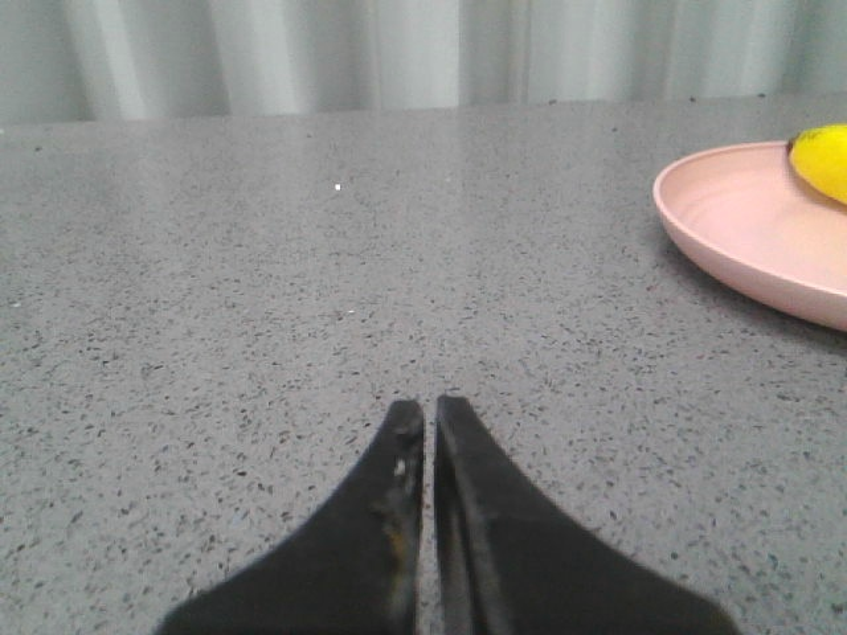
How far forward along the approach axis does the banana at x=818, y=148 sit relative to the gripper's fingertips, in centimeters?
25.4 cm or so.
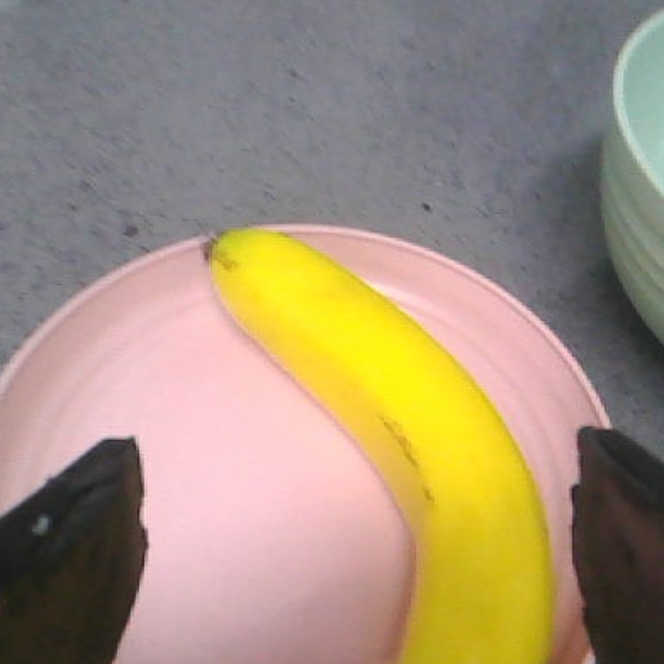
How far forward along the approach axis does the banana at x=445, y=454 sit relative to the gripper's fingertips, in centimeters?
10.8 cm or so.
